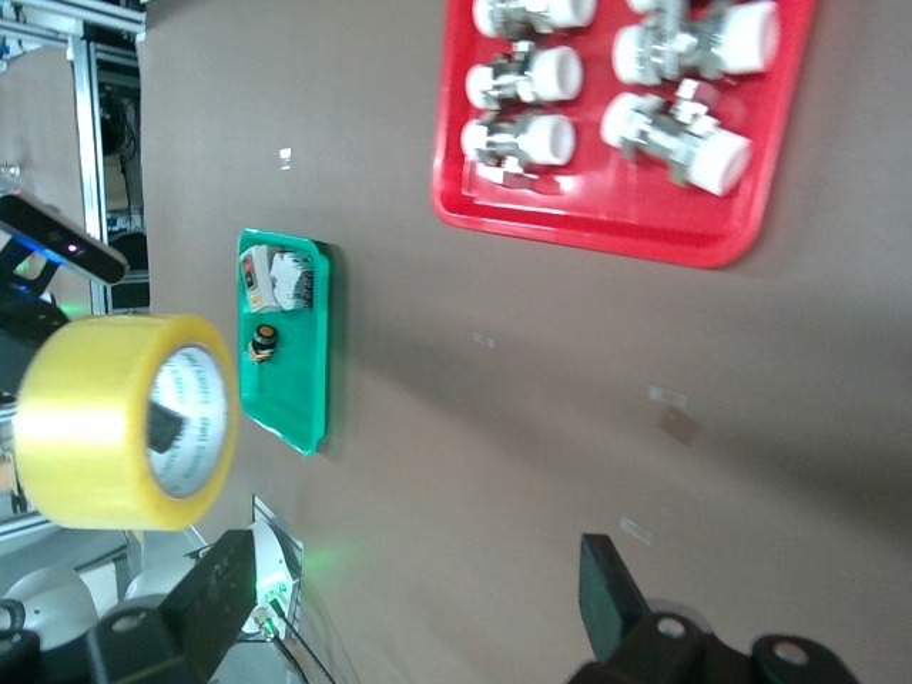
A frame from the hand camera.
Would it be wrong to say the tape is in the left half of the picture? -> No.
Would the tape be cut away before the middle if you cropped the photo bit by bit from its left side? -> Yes.
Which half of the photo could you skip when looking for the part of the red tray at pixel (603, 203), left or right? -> Left.
